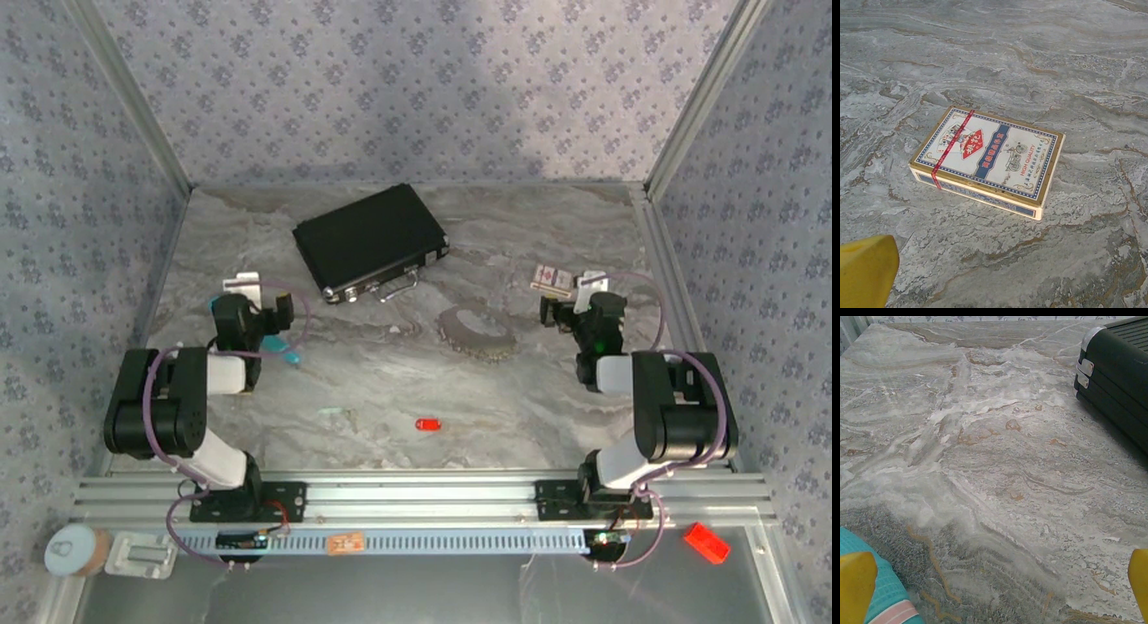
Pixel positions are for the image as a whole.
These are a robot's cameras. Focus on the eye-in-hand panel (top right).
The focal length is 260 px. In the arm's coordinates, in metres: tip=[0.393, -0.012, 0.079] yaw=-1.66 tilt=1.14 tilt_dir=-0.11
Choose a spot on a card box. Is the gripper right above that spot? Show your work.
Card box: pixel (988, 161)
Where the gripper would land: (1024, 286)
Gap right in the image ≈ -0.022 m
Gap up in the image ≈ 0.069 m
Image right, in the arm's axes = (cos(yaw), sin(yaw)) = (cos(-1.66), sin(-1.66)) = (-0.089, -0.996)
Image up, in the arm's axes = (-sin(yaw), cos(yaw)) = (0.996, -0.089)
Move = gap right × image right + gap up × image up = -0.022 × (-0.089, -0.996) + 0.069 × (0.996, -0.089) = (0.071, 0.016) m
Target = tip + move = (0.393, -0.012) + (0.071, 0.016) = (0.464, 0.004) m
Length of the move = √(0.071² + 0.016²) = 0.073 m
Lined up (within 0.02 m)? 0.073 ≥ 0.02, so no
